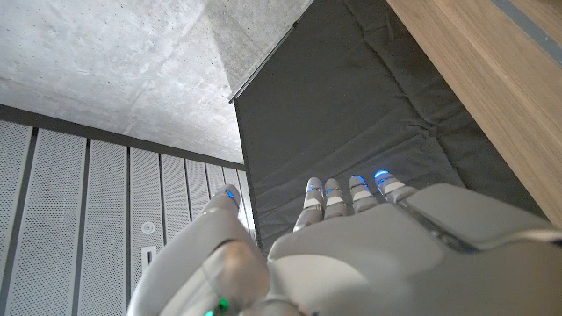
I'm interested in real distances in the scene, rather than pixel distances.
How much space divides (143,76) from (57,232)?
80.8cm

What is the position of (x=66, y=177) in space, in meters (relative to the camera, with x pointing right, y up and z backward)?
(-1.147, -0.050, -1.034)

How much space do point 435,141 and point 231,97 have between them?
45.33 inches

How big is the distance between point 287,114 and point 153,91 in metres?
0.809

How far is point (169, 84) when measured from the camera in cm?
111.9

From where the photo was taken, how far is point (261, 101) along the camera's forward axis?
1.100 metres

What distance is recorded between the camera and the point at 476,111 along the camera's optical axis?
1.393 feet

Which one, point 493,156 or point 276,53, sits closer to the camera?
point 493,156

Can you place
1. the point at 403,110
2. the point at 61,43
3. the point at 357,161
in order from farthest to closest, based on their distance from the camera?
the point at 61,43 → the point at 357,161 → the point at 403,110

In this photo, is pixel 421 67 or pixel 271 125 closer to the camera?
pixel 421 67

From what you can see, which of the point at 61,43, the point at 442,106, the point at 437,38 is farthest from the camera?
the point at 61,43

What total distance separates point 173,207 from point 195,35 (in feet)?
3.433

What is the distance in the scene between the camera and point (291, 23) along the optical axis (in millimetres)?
1019

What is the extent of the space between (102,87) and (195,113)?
0.481m

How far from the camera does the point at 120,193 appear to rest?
1.200 meters

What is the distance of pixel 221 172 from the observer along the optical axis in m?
1.930

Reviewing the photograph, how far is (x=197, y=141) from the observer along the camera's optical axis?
1634mm

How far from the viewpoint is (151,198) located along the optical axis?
1.326 meters

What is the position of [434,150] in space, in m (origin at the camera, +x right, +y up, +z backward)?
(0.433, 0.044, -0.554)

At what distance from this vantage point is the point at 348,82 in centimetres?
75.7

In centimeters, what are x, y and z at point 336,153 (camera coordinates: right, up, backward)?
(21.1, 5.1, -74.9)

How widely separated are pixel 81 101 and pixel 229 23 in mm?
902

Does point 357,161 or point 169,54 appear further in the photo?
point 169,54
